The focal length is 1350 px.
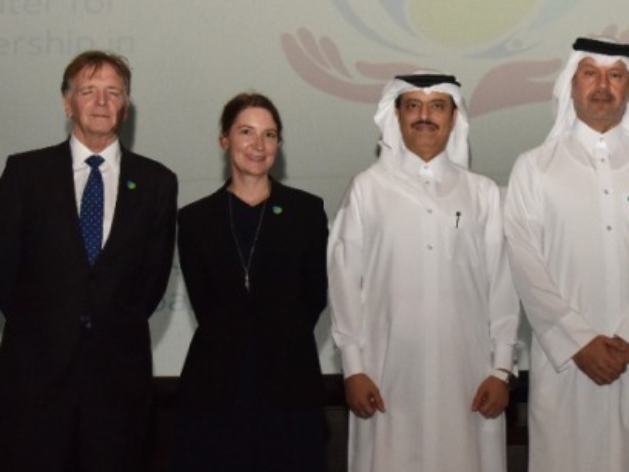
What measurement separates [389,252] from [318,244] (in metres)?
0.20

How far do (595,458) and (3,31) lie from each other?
2.91m

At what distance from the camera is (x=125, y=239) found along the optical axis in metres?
3.58

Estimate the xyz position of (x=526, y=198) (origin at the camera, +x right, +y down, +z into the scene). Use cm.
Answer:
(55, -10, 348)

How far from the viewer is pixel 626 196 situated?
3.43m

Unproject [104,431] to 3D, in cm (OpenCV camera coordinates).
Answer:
(-52, 49, 352)

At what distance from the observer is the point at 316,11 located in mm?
5083

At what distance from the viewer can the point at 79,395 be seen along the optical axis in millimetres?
3519

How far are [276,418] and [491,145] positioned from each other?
6.08ft

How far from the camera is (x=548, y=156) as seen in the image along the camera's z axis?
3519 mm

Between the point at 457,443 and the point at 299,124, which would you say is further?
the point at 299,124

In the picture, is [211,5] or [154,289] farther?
[211,5]

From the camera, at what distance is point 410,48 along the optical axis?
198 inches

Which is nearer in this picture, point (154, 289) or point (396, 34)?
point (154, 289)

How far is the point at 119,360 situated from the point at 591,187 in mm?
1282

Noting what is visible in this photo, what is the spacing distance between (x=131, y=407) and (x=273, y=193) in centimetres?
66

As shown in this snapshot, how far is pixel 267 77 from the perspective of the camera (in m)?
5.07

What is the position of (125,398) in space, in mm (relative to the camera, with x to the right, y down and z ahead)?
(-470, 415, 3551)

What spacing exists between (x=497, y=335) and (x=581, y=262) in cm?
29

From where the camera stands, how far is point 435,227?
349 centimetres

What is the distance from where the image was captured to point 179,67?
16.8ft
